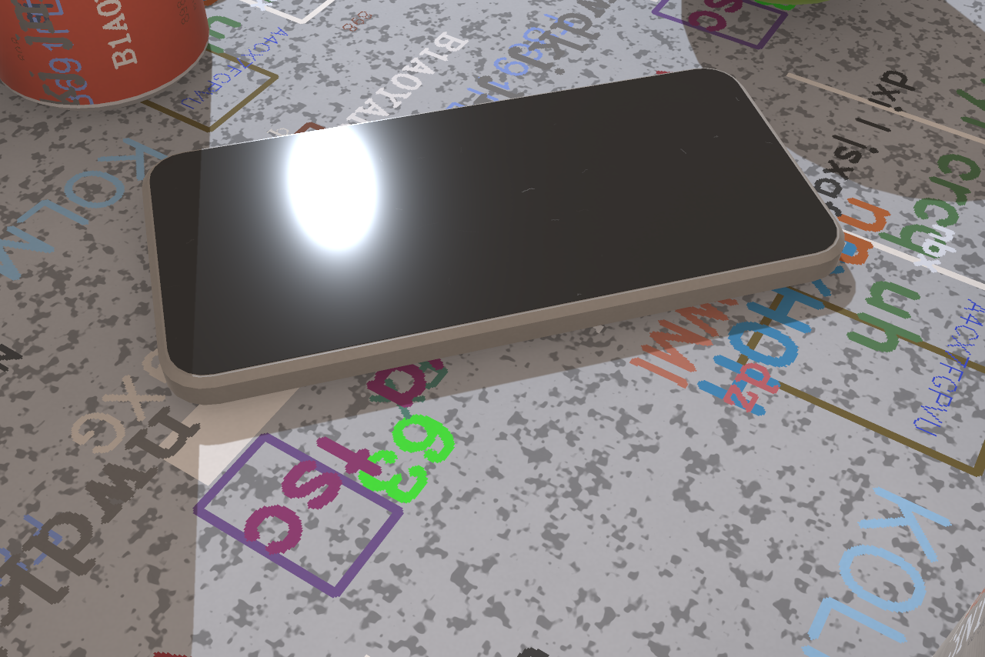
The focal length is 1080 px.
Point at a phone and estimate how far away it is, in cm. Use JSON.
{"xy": [470, 231], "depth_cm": 22.4}
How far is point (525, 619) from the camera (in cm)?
17.7
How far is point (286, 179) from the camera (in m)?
0.23
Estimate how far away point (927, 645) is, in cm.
17.5
